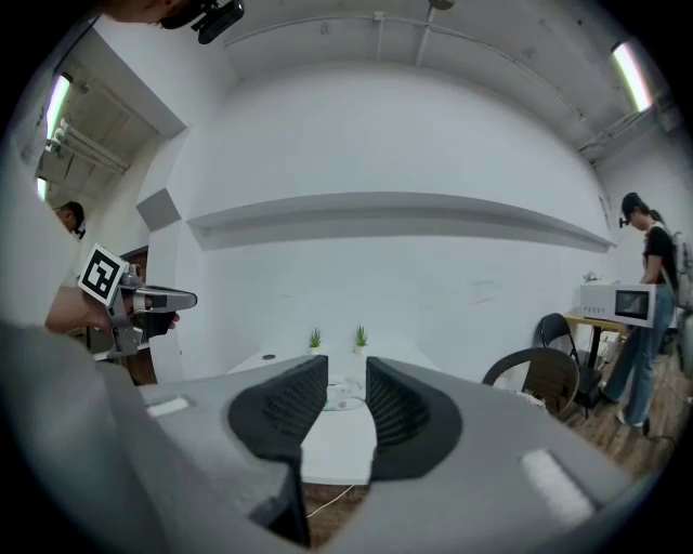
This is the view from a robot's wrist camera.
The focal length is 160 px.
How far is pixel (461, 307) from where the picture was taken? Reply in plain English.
From the look of it, pixel (461, 307) is 777 mm from the camera.
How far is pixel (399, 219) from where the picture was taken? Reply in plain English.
From the look of it, pixel (399, 219) is 820 mm from the camera.
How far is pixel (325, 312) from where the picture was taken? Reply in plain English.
From the look of it, pixel (325, 312) is 794 mm from the camera.
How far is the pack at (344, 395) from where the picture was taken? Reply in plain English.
From the look of it, the pack at (344, 395) is 367 mm from the camera.
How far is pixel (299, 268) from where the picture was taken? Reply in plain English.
From the look of it, pixel (299, 268) is 813 mm from the camera.
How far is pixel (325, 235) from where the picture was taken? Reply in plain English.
From the look of it, pixel (325, 235) is 822 mm from the camera.
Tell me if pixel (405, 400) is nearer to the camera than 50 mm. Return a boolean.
false
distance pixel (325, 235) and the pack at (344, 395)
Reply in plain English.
distance from pixel (325, 235) to the pack at (344, 395) is roughly 700 mm
